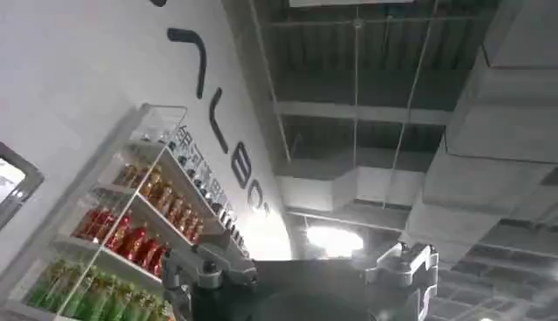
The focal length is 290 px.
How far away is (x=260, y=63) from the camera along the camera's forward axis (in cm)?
387.4

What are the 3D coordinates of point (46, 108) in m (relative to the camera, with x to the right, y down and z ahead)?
(-1.167, -0.285, 1.413)

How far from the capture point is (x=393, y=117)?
3694mm

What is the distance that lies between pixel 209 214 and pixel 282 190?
3144mm

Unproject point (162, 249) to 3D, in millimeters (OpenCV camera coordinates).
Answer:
(-803, 553, 1928)

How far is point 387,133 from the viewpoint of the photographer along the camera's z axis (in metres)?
4.459

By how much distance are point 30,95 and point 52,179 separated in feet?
1.377

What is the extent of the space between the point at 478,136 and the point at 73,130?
3253 mm

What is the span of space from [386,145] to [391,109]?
1161 mm

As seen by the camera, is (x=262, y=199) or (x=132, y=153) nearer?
(x=132, y=153)

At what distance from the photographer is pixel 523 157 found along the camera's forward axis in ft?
9.162

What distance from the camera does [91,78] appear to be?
63.86 inches

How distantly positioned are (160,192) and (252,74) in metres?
2.330

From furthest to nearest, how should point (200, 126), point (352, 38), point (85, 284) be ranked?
point (352, 38) → point (200, 126) → point (85, 284)

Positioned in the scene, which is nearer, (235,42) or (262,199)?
(235,42)

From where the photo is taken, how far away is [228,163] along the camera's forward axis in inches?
132.27

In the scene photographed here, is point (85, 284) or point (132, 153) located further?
point (132, 153)

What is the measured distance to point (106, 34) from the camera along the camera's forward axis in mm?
1682

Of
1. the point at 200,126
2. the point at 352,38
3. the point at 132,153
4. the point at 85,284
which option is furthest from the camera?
the point at 352,38

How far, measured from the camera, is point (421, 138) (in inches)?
169.31

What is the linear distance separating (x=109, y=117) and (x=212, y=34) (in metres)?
1.410

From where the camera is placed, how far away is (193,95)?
2564mm

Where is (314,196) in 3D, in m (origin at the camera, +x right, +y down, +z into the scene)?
(0.574, 0.544, 5.201)
